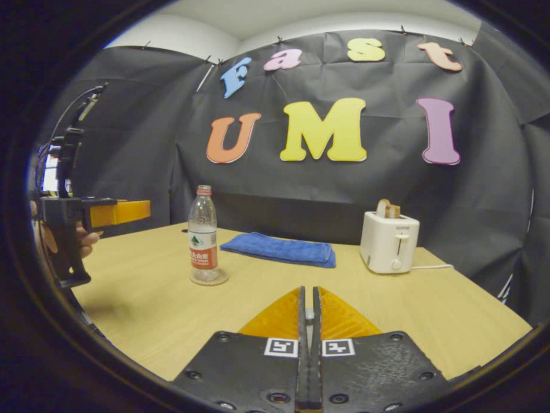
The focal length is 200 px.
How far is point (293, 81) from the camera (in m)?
0.701
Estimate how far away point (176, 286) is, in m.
0.319
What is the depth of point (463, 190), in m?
0.542
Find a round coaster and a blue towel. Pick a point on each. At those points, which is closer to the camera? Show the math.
Round coaster: at (221, 278), depth ~ 39.3 cm
Blue towel: at (253, 244), depth ~ 60.6 cm
Compare the depths: 39.3 < 60.6
Closer: round coaster
